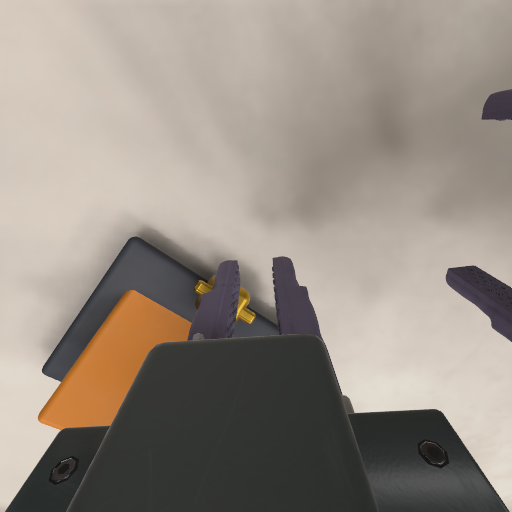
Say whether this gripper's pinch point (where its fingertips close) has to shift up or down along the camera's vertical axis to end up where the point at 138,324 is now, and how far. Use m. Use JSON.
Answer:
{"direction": "down", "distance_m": 0.045}

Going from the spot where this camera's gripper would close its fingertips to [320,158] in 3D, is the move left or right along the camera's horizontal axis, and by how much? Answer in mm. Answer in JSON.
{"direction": "right", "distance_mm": 47}

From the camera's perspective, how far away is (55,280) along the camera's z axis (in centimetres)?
23.4

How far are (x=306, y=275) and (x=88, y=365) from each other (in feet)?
0.604

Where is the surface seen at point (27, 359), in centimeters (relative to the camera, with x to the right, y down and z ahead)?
(-22.0, 10.0, 26.9)

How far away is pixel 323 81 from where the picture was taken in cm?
18.2

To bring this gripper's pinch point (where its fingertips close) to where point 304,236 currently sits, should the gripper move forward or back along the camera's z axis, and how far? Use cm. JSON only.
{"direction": "forward", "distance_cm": 6.0}

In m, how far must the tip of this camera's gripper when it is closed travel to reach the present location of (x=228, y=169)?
0.082

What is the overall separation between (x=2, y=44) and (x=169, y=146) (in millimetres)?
107

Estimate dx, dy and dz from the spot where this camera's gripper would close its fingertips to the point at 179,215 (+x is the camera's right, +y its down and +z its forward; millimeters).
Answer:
(-59, -40, 47)

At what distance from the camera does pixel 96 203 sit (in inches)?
8.20

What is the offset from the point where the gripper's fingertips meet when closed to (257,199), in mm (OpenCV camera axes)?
(1, -52, 45)

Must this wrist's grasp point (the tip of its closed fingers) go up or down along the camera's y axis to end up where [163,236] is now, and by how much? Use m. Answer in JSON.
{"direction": "up", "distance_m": 0.025}

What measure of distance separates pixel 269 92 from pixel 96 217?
15.5cm

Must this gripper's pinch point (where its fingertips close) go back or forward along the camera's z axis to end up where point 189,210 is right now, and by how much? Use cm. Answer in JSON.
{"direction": "forward", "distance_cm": 4.6}

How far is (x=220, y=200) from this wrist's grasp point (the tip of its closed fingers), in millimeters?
72

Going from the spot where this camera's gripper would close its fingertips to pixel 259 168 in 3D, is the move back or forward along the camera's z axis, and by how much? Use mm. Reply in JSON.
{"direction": "forward", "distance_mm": 35}

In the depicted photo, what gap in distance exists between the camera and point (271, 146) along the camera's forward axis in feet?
0.647

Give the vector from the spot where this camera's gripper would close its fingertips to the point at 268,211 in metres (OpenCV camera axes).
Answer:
(0.010, -0.044, 0.049)

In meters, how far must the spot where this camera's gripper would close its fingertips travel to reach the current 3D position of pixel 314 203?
0.083
